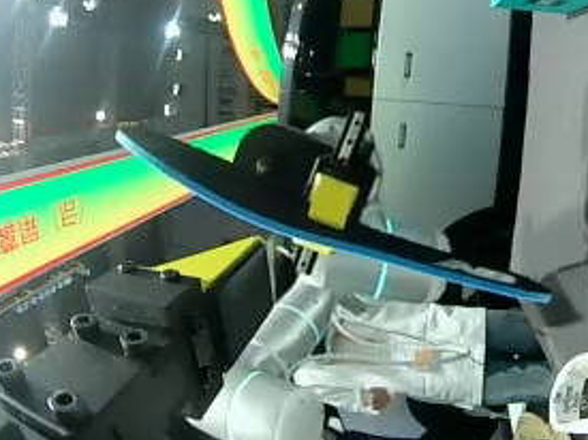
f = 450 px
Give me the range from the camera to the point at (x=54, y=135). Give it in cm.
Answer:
Roughly 494.1 cm from the viewpoint.
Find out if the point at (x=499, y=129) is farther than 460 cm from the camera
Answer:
No
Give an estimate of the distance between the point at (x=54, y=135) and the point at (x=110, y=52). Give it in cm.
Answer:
Best guess: 130.9 cm.
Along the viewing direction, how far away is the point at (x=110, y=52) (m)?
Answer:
Roughly 5.297 m.
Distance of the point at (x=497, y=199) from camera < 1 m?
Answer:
No
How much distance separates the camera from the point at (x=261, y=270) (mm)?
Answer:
About 120 mm from the camera.
